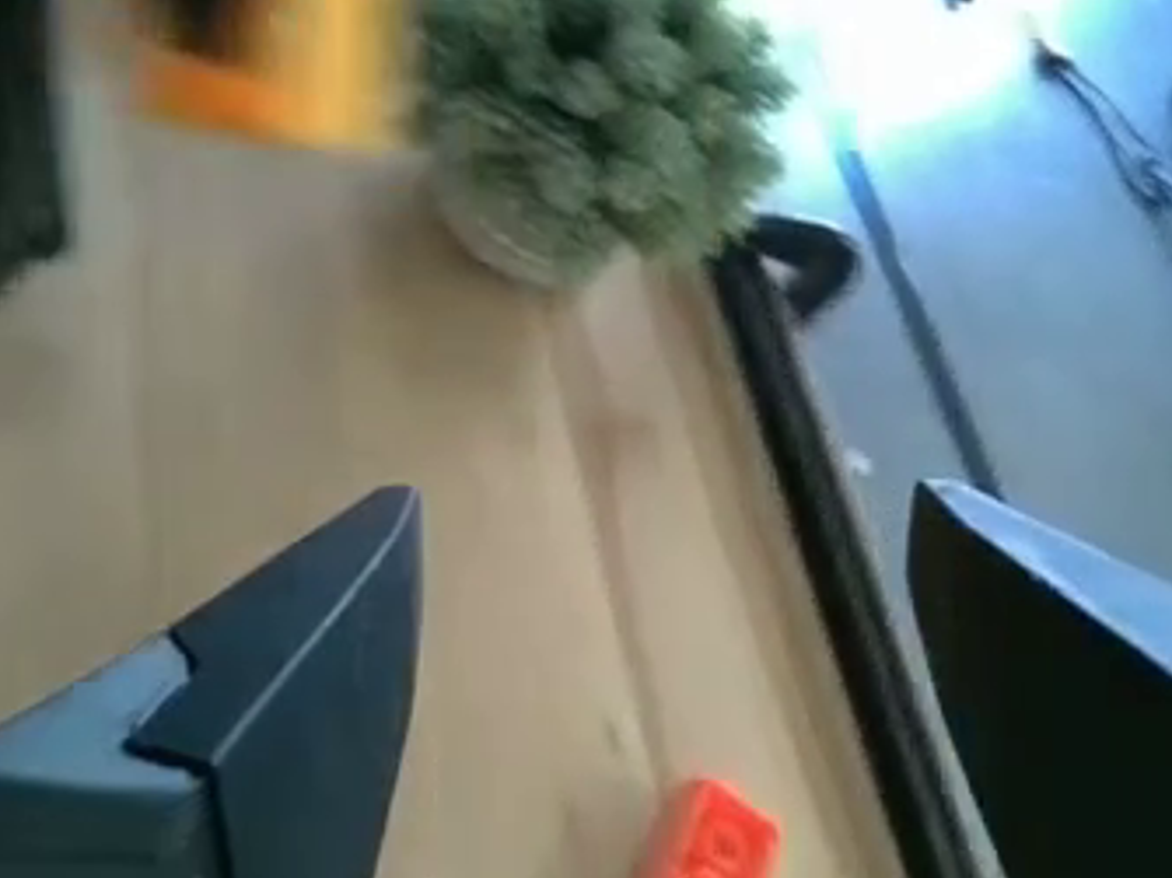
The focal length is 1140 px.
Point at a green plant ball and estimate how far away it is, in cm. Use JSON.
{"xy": [603, 47], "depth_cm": 36.9}
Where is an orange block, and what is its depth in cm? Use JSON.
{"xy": [697, 876], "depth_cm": 34.4}
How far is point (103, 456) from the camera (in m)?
0.342
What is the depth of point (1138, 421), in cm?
231.3
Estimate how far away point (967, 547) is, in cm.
9.3
